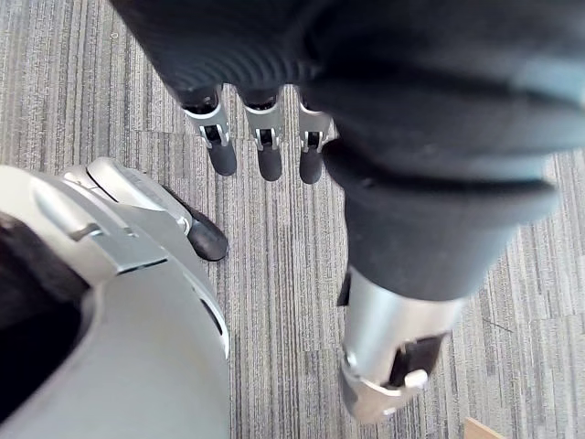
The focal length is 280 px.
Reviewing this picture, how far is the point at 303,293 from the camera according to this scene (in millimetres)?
612

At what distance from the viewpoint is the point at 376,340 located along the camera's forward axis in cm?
9.9

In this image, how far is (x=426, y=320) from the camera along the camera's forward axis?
8.7 cm

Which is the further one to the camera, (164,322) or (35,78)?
(35,78)

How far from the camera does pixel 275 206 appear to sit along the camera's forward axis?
24.14 inches

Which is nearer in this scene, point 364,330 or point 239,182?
point 364,330

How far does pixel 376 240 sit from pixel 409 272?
1.2 centimetres

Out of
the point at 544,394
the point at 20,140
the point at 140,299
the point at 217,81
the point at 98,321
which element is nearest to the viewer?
the point at 217,81

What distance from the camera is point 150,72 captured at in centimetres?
56.4

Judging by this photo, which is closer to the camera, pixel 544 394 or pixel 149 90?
pixel 149 90

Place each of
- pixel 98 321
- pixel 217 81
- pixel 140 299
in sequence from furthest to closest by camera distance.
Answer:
1. pixel 140 299
2. pixel 98 321
3. pixel 217 81

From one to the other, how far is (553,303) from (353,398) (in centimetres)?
104.4

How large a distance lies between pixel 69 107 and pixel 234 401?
0.642 meters

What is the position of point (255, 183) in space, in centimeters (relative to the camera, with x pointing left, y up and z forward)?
(9.8, 9.6, 60.5)

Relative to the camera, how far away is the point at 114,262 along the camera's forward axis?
0.123 m

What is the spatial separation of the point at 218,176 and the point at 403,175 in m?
0.575

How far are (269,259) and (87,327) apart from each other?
509mm

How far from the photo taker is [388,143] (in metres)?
0.047

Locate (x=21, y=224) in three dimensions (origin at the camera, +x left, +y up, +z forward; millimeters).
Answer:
(113, 1, 111)

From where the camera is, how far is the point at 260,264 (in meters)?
0.590

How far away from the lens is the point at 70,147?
1.671 ft

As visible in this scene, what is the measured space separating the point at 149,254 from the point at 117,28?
0.636m

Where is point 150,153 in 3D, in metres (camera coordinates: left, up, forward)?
(0.296, 0.146, 0.549)
